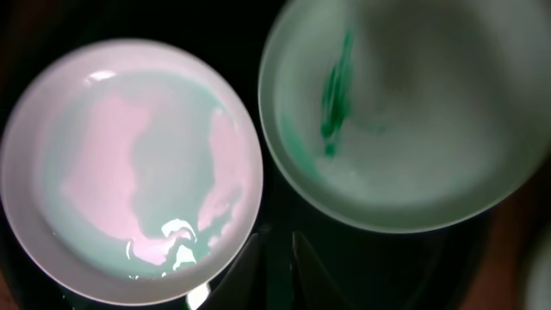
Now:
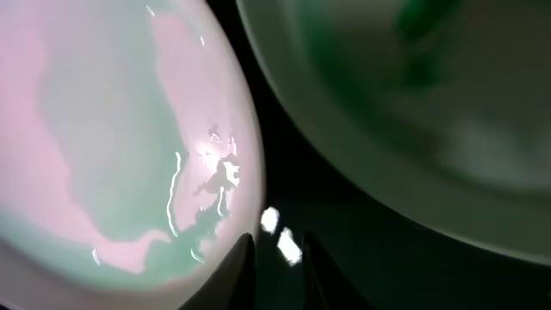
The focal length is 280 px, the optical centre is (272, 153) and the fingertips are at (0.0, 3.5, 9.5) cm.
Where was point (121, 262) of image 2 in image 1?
[149, 255]
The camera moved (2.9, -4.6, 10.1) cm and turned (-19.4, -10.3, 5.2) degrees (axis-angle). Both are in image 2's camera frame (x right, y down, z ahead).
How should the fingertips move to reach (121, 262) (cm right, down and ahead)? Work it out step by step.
In image 1: (149, 255)
Lens distortion: small
Corrected for the turn = (149, 255) rotated by (19.4, 10.3, -5.2) degrees = (216, 160)
Disparity in y = 160 − 262 = -102 px
Pixels from centre = 160 − 153 = 7 px
Depth = (focal length × move down − pixels from centre × move ahead) / disparity = (280 × (-4.6) − 7 × 10.1) / (-102) = (-1288 − 70.7) / (-102) = -1358.7 / (-102) = 13.3 cm
Right of the camera = (x − centre x) × depth / focal length = (121 − 272) × 13.3 / 280 = -7.2 cm
Down from the camera = (y − centre y) × depth / focal length = (262 − 153) × 13.3 / 280 = 5.2 cm
Offset = (right, down, depth) − fingertips = (-7.2, 5.2, 13.3) − (0.0, 3.5, 9.5) = (-7.2, 1.7, 3.8) cm
Between the fingers? no
